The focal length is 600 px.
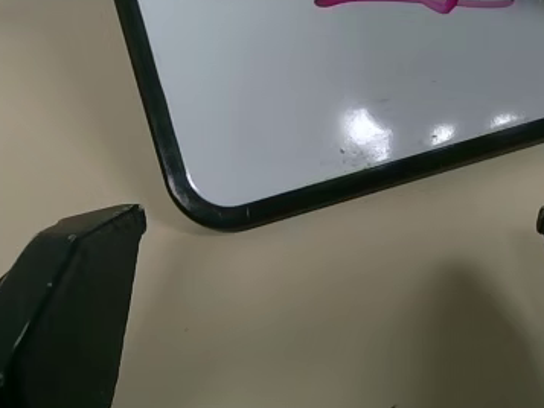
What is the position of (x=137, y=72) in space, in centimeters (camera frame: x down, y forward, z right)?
(-2.6, 11.9, -2.7)

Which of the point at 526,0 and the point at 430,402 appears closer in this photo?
the point at 430,402

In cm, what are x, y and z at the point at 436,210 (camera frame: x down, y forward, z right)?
(0.1, 12.5, 3.4)

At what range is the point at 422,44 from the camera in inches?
4.94

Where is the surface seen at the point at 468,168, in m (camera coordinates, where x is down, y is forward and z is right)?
(-0.008, 0.131, 0.043)

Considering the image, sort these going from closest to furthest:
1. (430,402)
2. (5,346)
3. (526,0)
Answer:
(5,346), (430,402), (526,0)

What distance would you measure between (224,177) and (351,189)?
0.083 ft

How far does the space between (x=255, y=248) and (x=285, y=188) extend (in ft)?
0.048

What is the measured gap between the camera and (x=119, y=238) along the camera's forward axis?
3.56 inches

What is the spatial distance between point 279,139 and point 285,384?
47mm

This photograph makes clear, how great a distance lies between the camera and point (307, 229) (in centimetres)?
12.5

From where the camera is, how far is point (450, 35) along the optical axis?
126 mm

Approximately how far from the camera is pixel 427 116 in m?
0.123

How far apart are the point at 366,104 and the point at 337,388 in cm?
5.6

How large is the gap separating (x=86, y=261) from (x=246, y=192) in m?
0.046

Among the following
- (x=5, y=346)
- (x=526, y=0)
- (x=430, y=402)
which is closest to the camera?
(x=5, y=346)

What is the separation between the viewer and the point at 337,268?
11.8cm

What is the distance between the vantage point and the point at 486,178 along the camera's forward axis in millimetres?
128

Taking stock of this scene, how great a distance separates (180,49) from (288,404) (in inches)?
2.78

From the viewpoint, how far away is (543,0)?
0.130 m

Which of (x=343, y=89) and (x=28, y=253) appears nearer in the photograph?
(x=28, y=253)

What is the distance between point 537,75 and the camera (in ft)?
0.414

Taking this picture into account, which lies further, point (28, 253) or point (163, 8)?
point (163, 8)
